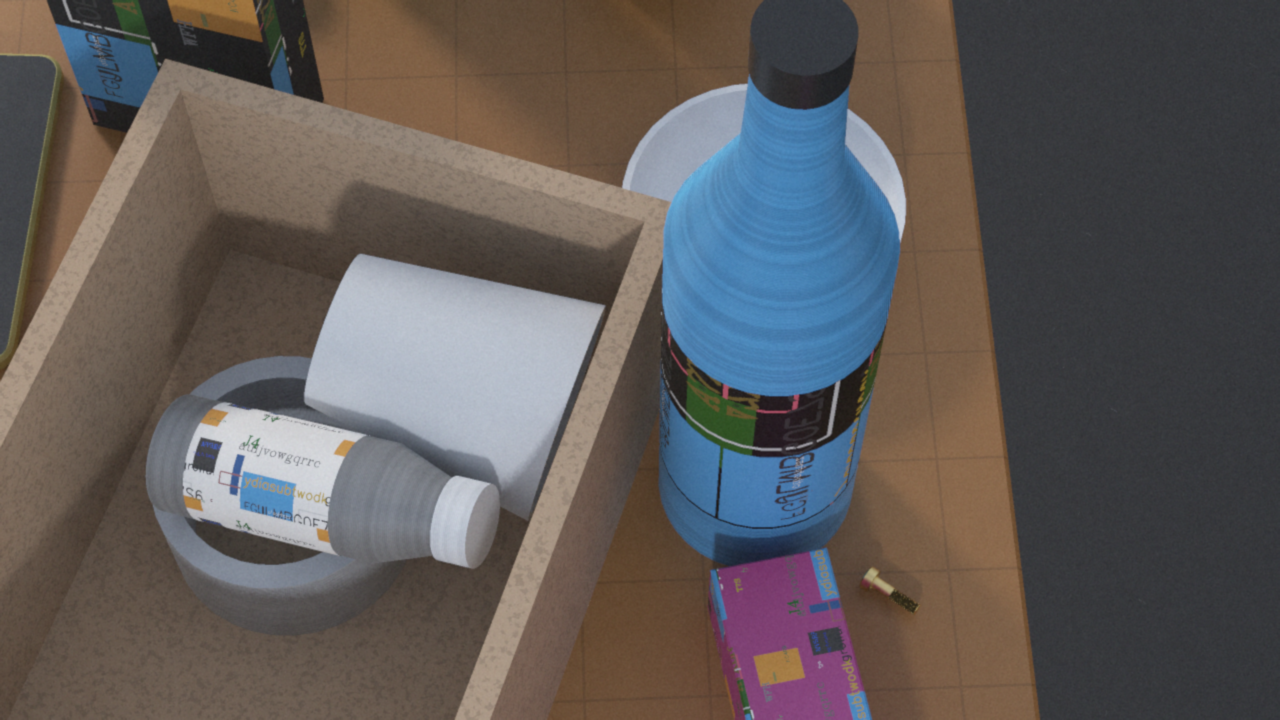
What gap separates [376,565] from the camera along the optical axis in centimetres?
86.4

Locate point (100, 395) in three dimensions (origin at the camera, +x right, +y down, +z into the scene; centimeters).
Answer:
(-19.9, 1.3, 86.4)

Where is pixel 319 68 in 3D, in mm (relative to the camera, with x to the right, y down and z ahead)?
(-138, -125, 1003)

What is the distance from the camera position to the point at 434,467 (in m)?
0.816

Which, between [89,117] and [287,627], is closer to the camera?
[287,627]

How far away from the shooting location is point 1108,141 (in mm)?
2059

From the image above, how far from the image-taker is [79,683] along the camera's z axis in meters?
0.873

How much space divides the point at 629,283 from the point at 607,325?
18mm

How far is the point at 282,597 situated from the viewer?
847mm

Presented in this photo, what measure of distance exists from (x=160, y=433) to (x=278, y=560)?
92mm

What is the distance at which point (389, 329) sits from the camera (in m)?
0.817

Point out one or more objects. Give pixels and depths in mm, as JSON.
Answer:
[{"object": "cup", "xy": [455, 370], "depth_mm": 812}, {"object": "bolt", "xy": [887, 590], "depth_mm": 886}]

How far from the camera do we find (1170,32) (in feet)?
6.930

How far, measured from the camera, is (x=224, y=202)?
92.3cm

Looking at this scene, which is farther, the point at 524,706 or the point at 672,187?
the point at 672,187

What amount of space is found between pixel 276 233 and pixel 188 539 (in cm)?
14.4

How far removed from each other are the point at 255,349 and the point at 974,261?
29.5cm

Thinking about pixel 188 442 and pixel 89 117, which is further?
pixel 89 117
